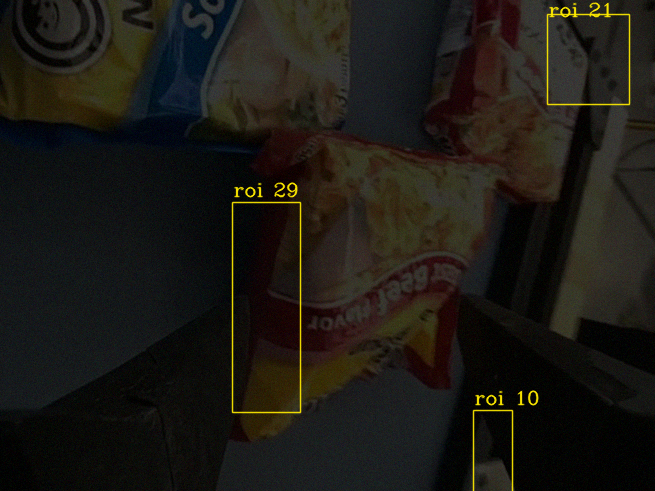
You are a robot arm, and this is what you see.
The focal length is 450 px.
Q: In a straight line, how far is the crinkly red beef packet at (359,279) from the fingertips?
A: 2.9 centimetres from the fingertips.
